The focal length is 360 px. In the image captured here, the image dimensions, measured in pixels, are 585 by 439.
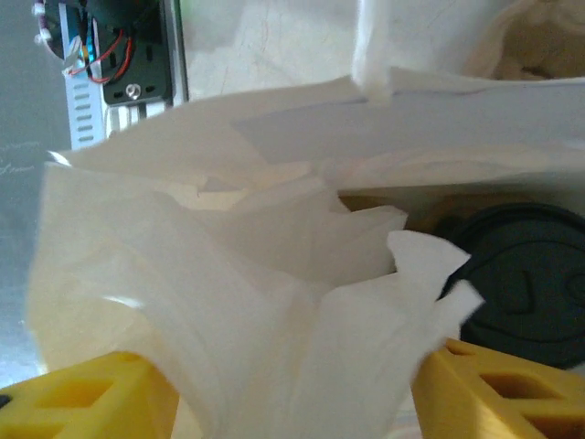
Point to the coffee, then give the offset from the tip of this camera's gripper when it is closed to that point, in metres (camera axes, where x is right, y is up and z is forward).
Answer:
(521, 283), offset (0.113, 0.004, 0.081)

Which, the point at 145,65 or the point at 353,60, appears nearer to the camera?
the point at 353,60

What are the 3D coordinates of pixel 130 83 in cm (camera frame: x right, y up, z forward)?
(-15.7, 13.6, 35.4)

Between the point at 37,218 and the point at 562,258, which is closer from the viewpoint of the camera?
the point at 562,258

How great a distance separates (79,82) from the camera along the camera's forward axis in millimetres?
372

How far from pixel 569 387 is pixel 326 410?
0.163ft

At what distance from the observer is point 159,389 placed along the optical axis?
8.1cm

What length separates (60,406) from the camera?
0.069 m

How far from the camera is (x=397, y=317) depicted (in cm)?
8.8

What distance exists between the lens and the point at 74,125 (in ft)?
1.226

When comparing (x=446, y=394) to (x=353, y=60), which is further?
(x=353, y=60)

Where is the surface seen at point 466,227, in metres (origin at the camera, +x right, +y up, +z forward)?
(0.094, -0.003, 0.189)

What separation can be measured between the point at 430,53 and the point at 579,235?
211mm

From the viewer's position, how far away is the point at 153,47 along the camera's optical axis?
34.9 centimetres

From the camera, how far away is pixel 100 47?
1.178 feet

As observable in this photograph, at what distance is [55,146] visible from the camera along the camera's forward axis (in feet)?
1.240

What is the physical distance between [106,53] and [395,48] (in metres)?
0.281

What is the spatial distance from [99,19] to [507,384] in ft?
1.356
